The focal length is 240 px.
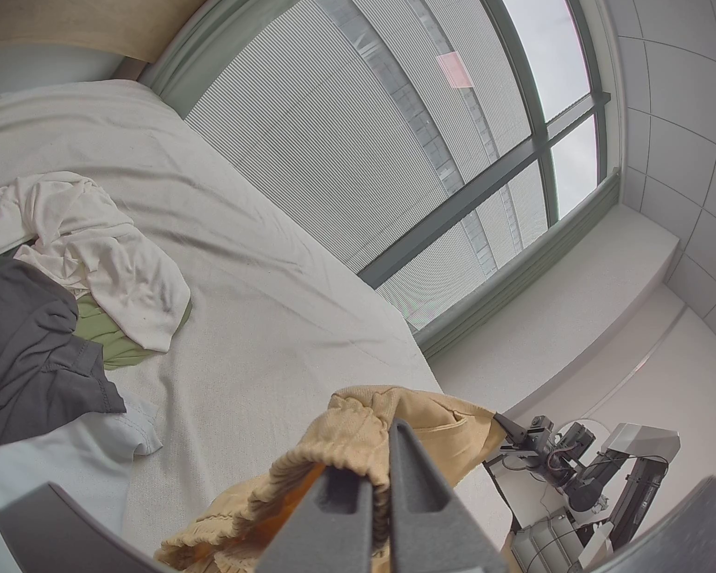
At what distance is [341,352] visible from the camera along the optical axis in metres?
0.639

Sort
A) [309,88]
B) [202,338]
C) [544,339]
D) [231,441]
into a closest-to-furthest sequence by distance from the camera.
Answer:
[231,441]
[202,338]
[309,88]
[544,339]

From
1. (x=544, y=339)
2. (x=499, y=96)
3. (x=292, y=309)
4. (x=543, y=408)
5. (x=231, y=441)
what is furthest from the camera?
(x=543, y=408)

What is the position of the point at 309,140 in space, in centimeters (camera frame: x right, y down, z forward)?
(-23.6, -69.5, 104.2)

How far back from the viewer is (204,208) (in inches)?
20.72

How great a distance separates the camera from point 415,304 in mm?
1821

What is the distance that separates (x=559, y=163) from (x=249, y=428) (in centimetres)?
235.6

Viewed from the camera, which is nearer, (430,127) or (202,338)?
(202,338)

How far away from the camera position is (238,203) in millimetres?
718

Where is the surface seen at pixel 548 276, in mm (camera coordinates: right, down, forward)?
(1733, -107, 1821)

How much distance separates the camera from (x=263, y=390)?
35.3 cm

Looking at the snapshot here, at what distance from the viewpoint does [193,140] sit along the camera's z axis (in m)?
0.667

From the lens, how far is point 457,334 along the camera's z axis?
1.989 meters

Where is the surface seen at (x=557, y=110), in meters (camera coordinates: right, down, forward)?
(1.451, -1.338, 1.192)

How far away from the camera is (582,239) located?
174.9cm

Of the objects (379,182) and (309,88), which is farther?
(379,182)

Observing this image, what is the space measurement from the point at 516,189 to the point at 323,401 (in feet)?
6.040

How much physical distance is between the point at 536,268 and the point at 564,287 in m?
0.322

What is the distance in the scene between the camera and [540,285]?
183.0cm

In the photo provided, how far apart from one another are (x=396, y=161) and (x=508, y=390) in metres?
1.882

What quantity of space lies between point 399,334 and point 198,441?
3.787 ft

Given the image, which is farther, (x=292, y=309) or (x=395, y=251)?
(x=395, y=251)

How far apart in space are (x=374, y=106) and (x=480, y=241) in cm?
117.4
